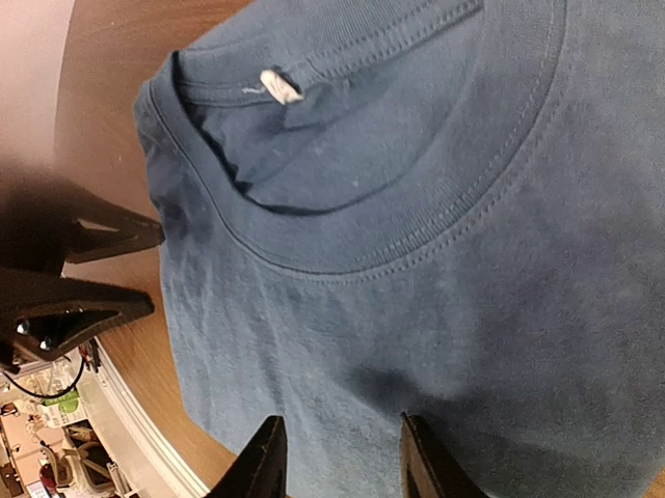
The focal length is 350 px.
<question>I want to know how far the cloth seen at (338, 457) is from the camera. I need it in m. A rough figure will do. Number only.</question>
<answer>0.11</answer>
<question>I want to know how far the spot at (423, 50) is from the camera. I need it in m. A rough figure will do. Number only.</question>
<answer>0.08</answer>
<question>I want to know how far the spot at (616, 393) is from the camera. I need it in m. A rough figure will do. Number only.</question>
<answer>0.06</answer>
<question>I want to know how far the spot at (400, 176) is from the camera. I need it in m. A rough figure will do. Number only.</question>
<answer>0.09</answer>
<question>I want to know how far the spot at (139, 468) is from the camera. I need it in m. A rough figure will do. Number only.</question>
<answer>0.48</answer>
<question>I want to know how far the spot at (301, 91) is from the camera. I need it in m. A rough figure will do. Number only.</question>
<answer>0.11</answer>
